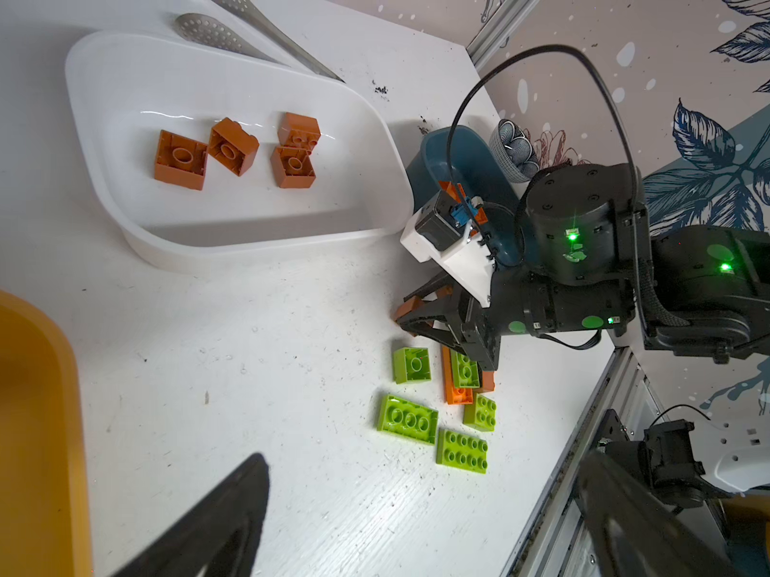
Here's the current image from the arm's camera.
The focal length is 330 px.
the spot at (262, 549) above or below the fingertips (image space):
below
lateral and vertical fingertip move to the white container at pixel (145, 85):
0.211 meters left and 0.102 meters up
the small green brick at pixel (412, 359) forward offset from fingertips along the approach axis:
0.203 meters
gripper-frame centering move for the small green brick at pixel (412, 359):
0.009 meters left and 0.128 meters down
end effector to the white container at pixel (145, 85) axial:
0.227 meters
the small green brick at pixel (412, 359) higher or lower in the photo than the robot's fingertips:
higher
